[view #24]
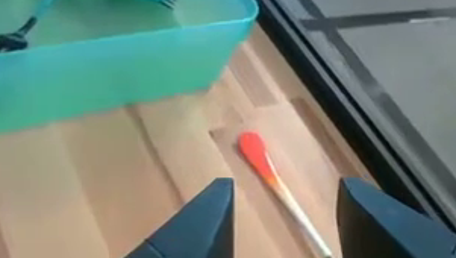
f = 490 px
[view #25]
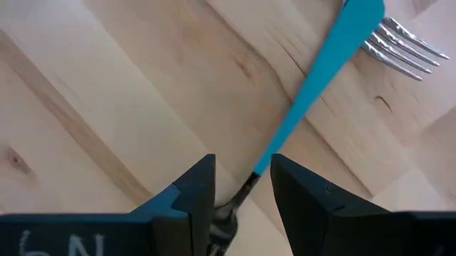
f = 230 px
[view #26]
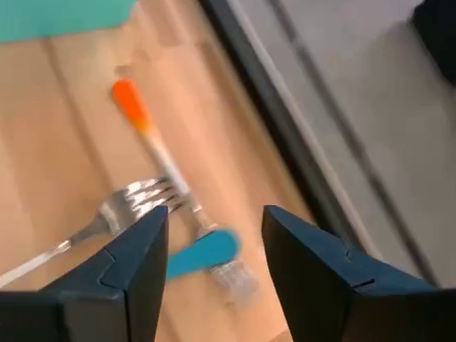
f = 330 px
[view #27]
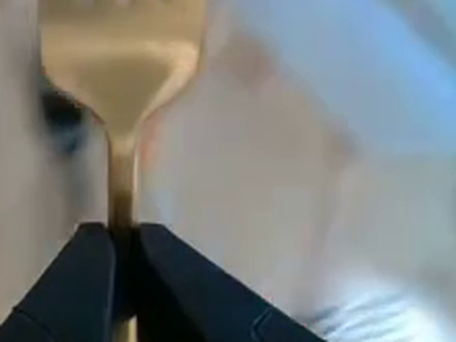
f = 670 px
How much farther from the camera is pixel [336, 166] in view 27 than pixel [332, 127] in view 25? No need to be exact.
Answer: 23 centimeters
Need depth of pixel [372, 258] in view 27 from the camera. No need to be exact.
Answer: approx. 37 centimeters
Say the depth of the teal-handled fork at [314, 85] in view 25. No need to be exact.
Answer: approx. 13 centimeters
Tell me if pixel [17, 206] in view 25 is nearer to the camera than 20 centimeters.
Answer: yes
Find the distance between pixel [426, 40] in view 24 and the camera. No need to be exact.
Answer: approx. 216 centimeters
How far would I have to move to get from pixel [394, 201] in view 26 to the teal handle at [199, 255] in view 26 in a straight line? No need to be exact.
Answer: approx. 154 centimeters
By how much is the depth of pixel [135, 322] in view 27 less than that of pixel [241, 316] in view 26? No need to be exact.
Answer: 12 centimeters
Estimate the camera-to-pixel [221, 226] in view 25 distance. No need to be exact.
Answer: approx. 14 centimeters
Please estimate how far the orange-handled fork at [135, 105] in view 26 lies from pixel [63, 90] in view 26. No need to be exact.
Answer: approx. 5 centimeters
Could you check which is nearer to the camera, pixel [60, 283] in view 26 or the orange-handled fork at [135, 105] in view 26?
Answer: pixel [60, 283] in view 26
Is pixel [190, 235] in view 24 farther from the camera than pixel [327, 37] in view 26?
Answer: no
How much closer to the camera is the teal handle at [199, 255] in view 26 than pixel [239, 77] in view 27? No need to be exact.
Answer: 12 centimeters
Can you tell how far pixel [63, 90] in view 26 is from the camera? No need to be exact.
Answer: approx. 22 centimeters
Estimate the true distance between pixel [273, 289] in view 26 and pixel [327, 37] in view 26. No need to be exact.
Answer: approx. 181 centimeters
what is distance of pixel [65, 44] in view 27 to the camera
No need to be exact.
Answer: approx. 10 centimeters
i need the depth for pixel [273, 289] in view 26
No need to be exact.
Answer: approx. 23 centimeters
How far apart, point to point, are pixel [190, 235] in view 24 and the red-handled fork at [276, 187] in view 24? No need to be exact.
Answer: approx. 24 centimeters
